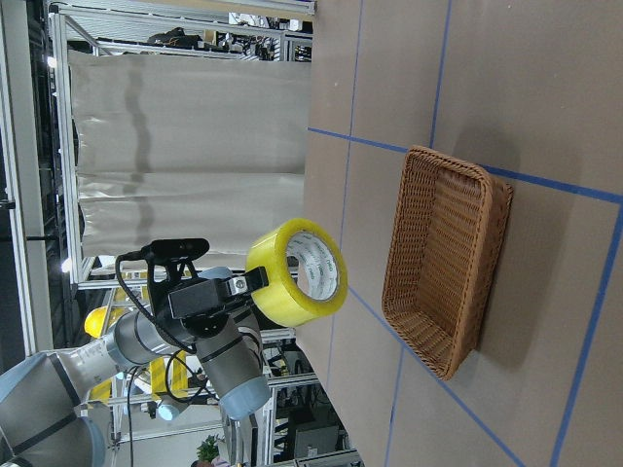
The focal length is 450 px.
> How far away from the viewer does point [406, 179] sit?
32.1in
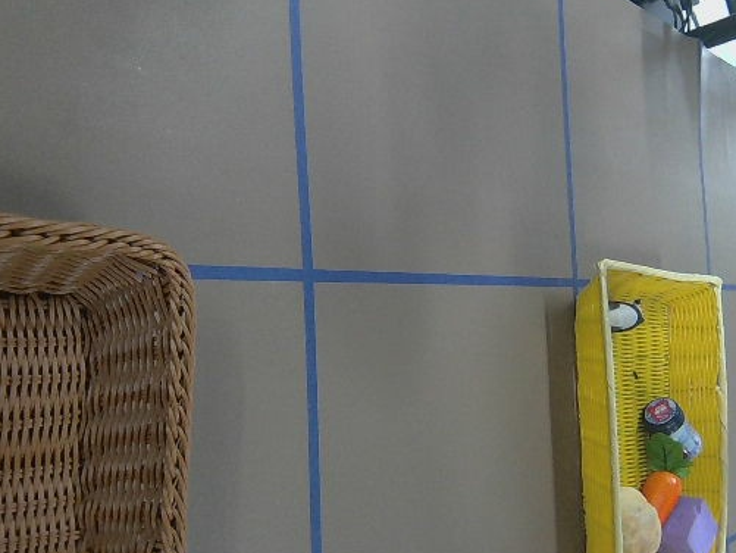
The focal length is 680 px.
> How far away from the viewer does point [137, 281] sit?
15.4in
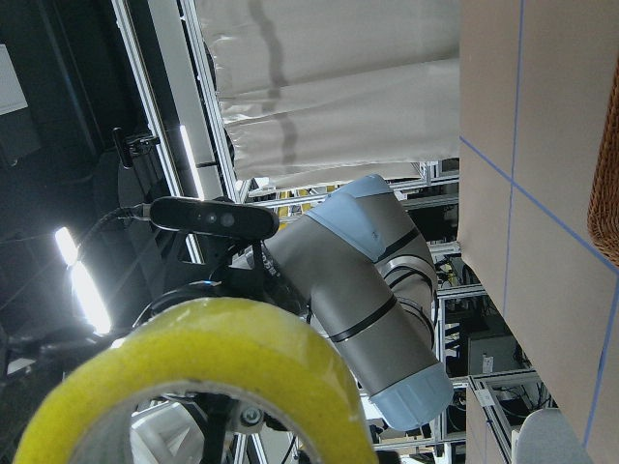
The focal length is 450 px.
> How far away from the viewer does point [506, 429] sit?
60.2in
